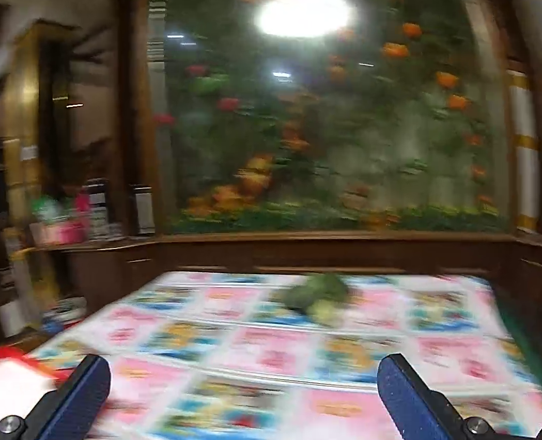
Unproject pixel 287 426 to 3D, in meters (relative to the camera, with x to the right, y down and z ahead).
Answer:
(0.021, 0.213, 0.280)

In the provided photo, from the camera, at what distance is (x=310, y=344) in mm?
450

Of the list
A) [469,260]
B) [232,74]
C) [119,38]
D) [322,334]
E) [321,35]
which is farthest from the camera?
[119,38]

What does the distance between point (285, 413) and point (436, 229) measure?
124.8 cm

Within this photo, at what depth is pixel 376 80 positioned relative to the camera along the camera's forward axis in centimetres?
131.2

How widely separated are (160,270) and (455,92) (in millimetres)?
1772

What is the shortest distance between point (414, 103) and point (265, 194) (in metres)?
0.84

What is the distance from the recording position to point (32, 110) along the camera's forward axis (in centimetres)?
174.0

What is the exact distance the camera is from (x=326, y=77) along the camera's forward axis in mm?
1358

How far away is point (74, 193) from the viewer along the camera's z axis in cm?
206.7

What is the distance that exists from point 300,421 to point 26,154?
2.45 m

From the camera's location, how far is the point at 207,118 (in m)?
1.55

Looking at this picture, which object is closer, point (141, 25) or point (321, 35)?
point (321, 35)

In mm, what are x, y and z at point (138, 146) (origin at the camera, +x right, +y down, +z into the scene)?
(-796, -473, 1800)

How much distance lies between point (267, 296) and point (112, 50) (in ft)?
6.04

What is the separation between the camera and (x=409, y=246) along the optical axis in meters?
1.28

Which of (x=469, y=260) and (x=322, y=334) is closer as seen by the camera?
(x=322, y=334)

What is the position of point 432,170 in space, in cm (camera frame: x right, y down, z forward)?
(74.3, -25.0, 133.0)

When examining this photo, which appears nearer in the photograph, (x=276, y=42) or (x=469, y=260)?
(x=469, y=260)

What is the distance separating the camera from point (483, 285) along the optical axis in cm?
53.9

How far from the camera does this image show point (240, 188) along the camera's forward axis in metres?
1.53

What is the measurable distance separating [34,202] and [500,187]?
2.72 metres

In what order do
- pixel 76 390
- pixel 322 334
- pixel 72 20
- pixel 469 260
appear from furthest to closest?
pixel 72 20, pixel 469 260, pixel 322 334, pixel 76 390
